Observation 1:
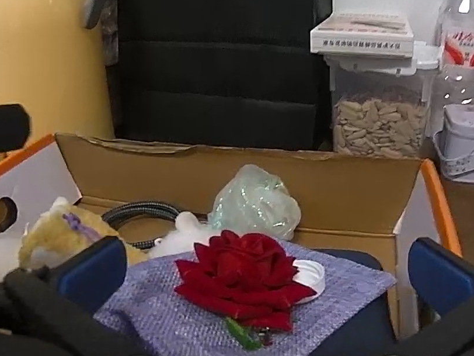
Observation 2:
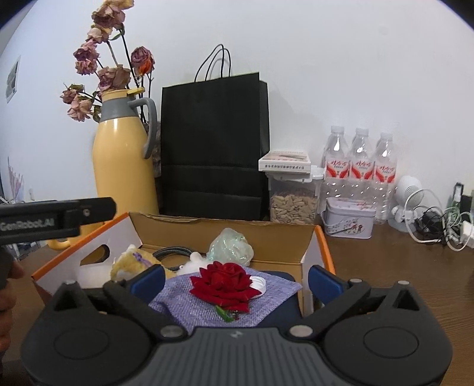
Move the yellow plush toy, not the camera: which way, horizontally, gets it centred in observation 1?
right

